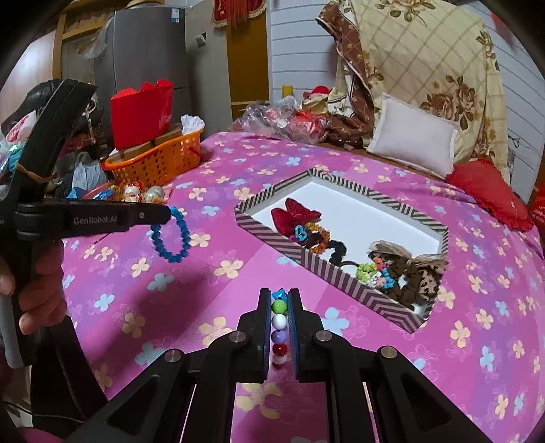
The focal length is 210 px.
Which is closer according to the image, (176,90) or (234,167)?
(234,167)

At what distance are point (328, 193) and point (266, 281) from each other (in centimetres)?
26.0

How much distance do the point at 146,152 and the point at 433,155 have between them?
1.03m

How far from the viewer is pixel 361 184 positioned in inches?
18.60

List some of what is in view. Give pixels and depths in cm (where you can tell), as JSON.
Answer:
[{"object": "blue bracelet", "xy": [174, 240]}, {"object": "multicoloured bead bracelet", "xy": [279, 320]}, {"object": "striped box", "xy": [269, 235], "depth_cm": 30.9}, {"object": "red bow", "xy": [295, 216], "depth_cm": 33.8}, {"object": "leopard bow", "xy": [414, 273], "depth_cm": 23.7}]

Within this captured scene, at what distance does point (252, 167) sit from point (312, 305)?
1.483ft

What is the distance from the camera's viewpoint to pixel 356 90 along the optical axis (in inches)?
28.77

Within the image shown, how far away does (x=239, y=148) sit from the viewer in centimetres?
70.6

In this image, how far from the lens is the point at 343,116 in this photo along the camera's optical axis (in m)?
0.80

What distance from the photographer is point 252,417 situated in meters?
0.15

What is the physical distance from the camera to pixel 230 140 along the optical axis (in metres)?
0.75

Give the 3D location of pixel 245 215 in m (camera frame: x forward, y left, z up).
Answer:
(0.328, 0.046, 0.043)

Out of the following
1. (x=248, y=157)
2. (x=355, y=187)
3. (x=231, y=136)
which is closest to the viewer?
(x=355, y=187)

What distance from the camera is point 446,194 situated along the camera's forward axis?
438mm

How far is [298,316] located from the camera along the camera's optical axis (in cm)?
8.9

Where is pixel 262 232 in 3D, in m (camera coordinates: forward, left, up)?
(0.320, 0.019, 0.014)

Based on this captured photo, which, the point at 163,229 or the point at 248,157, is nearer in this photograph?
the point at 163,229

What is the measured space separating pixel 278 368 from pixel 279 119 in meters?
1.04
